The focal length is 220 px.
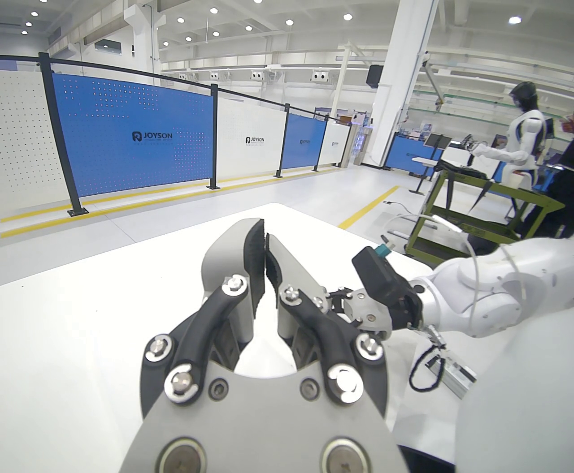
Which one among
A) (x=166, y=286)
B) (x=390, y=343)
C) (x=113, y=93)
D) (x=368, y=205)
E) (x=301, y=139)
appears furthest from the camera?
(x=301, y=139)

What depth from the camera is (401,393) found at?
29.5cm

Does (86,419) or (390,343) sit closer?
(86,419)

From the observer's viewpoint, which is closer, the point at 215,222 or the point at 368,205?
the point at 215,222

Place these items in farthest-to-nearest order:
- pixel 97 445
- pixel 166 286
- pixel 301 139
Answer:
pixel 301 139 > pixel 166 286 > pixel 97 445

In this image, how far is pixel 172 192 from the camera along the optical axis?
238.2 centimetres

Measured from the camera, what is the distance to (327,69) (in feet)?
17.706

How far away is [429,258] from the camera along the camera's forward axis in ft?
5.881

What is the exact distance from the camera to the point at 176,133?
2.181 metres

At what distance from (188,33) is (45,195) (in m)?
6.661

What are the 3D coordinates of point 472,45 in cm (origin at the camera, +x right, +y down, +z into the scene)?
(426.3, -412.0, 396.4)

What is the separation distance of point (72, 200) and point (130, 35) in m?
6.627

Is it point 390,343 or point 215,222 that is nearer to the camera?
point 390,343

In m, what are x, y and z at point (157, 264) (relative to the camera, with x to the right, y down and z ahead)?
(-0.248, 0.054, 0.463)

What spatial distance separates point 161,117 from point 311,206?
1.886 meters

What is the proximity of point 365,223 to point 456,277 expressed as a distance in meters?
2.500

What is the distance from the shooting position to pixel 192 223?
1.891 m

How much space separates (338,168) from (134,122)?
174.64 inches

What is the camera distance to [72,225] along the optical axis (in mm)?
1554

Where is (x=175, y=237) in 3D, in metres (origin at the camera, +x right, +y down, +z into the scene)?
(-0.255, -0.005, 0.565)

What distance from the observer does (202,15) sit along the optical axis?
16.791 ft

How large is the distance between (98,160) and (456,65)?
700.8 centimetres

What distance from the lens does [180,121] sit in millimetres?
2166
